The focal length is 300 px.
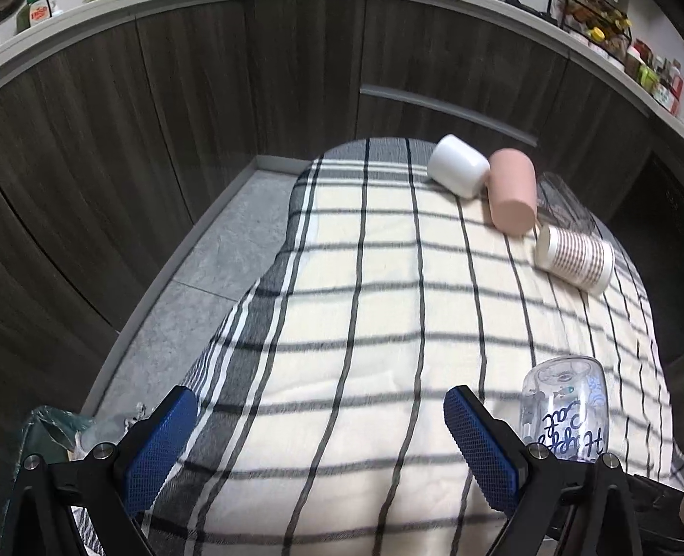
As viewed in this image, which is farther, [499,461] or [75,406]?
[75,406]

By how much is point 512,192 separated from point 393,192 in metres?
0.148

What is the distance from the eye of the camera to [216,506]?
14.1 cm

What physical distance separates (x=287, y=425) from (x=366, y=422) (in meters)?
0.055

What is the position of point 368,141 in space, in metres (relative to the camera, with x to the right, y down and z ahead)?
(0.045, -0.216, 0.438)

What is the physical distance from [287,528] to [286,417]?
8.1cm

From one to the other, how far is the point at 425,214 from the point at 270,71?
2.771ft

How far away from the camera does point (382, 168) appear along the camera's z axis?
38.9 centimetres

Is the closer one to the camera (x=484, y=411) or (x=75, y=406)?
(x=484, y=411)

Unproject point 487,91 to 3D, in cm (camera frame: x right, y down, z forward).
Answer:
(44.0, -56.3, 68.7)

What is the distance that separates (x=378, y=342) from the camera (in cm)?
23.3

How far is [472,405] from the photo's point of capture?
0.090 metres

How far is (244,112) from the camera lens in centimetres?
89.0

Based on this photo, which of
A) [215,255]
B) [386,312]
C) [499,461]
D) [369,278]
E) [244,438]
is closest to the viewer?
[499,461]

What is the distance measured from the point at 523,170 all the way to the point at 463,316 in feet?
0.723

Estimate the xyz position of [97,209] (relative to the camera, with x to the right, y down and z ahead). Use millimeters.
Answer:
(-496, -157, 451)

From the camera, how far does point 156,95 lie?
19.65 inches

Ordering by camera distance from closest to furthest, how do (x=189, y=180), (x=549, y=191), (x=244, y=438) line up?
(x=244, y=438)
(x=549, y=191)
(x=189, y=180)

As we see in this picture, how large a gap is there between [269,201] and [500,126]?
85.4cm

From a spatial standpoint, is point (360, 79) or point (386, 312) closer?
point (386, 312)

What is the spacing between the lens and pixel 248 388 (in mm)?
200

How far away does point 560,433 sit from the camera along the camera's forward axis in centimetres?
12.1

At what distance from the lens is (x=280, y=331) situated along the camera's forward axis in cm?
23.1
